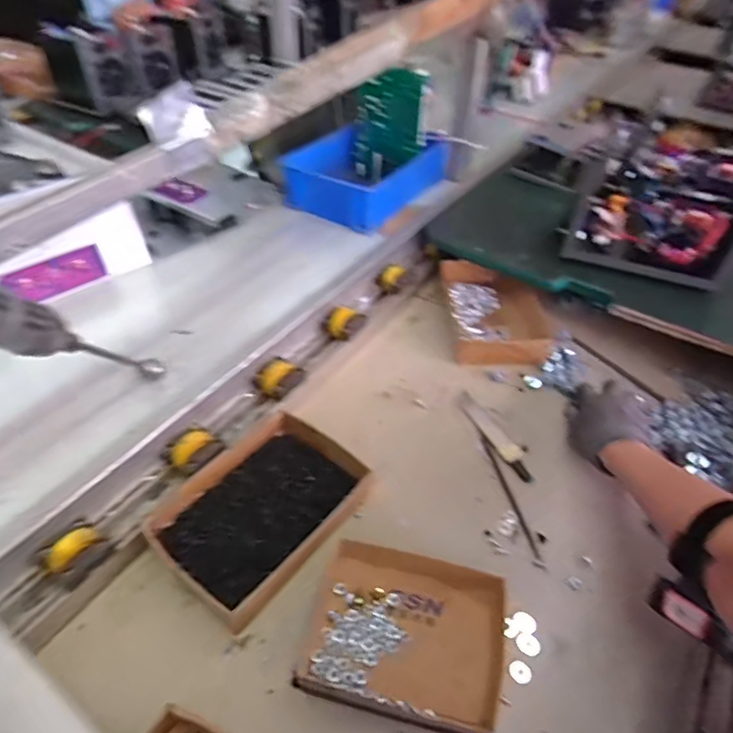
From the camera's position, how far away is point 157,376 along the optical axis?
61.9 cm

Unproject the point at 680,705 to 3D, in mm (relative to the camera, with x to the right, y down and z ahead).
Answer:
(281, 303, 457)

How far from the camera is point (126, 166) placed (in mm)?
401

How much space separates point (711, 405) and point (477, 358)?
0.334 m

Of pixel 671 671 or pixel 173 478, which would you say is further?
pixel 173 478

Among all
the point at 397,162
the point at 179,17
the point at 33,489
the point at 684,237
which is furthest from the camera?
the point at 179,17

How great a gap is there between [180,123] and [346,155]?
0.655 metres

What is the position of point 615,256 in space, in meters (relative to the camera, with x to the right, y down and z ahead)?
(0.412, -0.182, 0.846)

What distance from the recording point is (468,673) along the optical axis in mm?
466

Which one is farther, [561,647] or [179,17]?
[179,17]

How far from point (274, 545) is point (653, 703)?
381mm

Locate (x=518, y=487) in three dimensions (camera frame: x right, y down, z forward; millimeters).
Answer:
(187, 149, 629)

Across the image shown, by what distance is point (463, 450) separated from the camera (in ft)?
2.179

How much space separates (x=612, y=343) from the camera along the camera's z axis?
2.672 ft

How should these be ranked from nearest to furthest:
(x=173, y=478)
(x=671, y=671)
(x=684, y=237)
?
(x=671, y=671)
(x=173, y=478)
(x=684, y=237)

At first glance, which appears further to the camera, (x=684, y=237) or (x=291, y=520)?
(x=684, y=237)

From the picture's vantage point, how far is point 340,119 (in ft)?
3.492

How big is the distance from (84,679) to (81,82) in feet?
4.149

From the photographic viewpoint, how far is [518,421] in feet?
2.323

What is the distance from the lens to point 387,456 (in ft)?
2.111

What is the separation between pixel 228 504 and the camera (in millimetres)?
576

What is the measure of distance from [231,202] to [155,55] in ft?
2.159

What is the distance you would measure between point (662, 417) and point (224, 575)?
1.967ft
